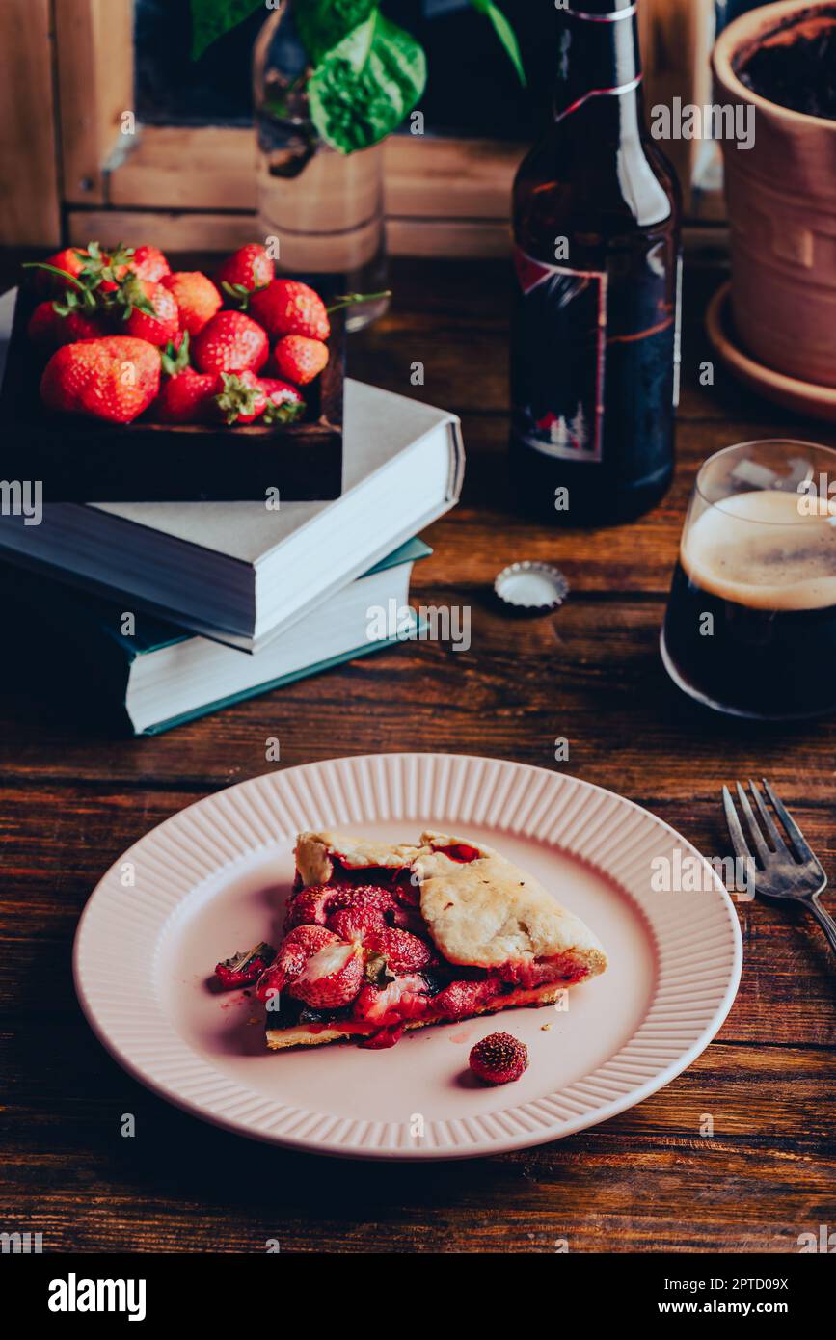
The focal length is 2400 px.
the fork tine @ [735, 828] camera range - 100.4 centimeters.
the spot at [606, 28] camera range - 107.8 centimeters.
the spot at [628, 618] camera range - 113.7 centimeters.
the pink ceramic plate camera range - 89.4 centimeters.
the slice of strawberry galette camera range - 92.4 centimeters.
